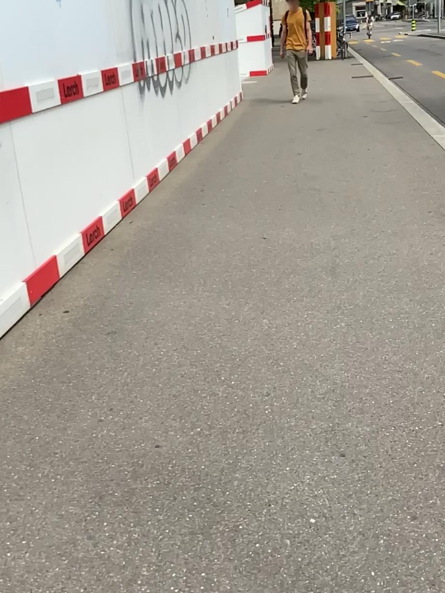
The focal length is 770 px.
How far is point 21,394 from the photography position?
3.14 metres

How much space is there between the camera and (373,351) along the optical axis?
3335 millimetres

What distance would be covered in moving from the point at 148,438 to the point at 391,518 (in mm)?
925

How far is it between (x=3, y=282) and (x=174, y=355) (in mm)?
1070

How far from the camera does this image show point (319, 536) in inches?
85.4

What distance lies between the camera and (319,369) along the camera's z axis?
320 centimetres

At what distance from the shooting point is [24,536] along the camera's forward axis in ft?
7.40

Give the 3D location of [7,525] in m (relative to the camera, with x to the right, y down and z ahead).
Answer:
(-0.64, 0.68, 2.31)

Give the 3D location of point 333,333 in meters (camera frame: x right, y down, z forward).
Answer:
(0.51, 0.17, 3.55)

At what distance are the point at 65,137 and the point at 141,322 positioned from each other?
170 cm

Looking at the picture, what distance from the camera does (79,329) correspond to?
12.5 ft

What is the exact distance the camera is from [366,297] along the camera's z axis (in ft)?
13.0

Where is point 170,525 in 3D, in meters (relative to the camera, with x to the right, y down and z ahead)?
(-0.15, 0.67, 2.26)

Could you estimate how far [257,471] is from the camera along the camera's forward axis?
2501mm

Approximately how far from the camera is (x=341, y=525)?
221 cm
